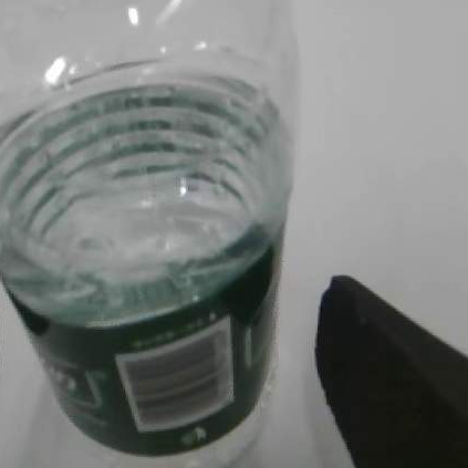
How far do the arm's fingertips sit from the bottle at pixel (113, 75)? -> 18.8 cm from the fingertips.
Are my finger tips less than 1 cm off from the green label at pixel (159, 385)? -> Nope.
